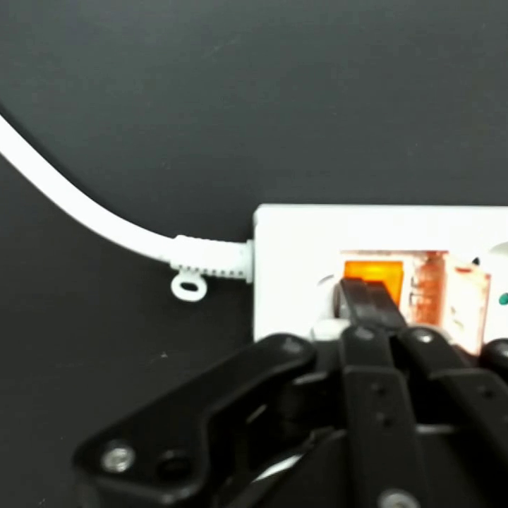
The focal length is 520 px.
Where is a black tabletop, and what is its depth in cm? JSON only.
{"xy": [453, 106], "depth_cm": 19.2}
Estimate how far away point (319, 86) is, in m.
0.189
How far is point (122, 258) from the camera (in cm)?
20.3
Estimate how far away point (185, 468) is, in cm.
8.7
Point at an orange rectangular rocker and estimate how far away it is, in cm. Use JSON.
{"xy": [382, 271], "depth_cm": 18.2}
